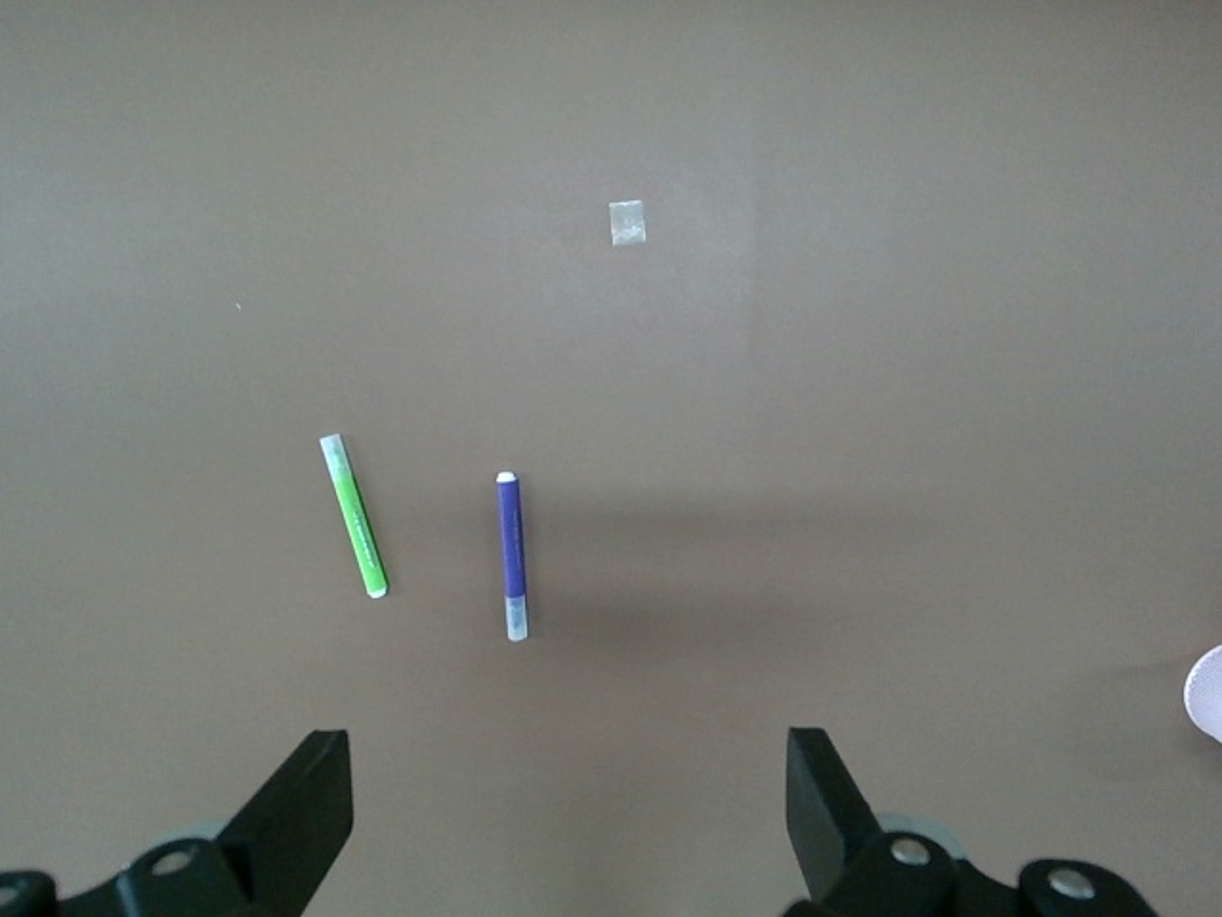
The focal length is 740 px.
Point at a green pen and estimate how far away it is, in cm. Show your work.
Location: (333, 447)
Opposite edges: (330, 436), (380, 597)
Size in the image = sqrt((380 - 330)^2 + (597 - 436)^2) = 169 px
Actual size: about 13.2 cm
Distance = focal length * actual size / size in the image = 740 * 13.2 / 169 = 57.8 cm
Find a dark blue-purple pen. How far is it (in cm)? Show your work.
Location: (506, 482)
Opposite edges: (507, 472), (518, 640)
Size in the image = sqrt((518 - 507)^2 + (640 - 472)^2) = 168 px
Actual size: about 13.5 cm
Distance = focal length * actual size / size in the image = 740 * 13.5 / 168 = 59.5 cm
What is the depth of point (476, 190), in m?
0.534
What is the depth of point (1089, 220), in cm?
50.5
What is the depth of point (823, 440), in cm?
54.4
